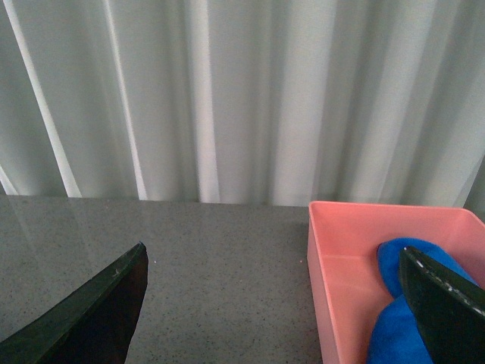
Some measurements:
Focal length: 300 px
Question: Left or right: which way must the jaws travel to line up with the pink bin near (341, 257)?
Answer: right

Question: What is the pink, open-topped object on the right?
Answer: It is a bin with a soft-looking blue item inside.

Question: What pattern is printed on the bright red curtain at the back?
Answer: The curtain is plain pale grey, not red.

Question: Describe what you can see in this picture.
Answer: Two dark gripper fingers reach over a speckled grey table with a pink bin holding something blue on the right, in front of a pale curtain.

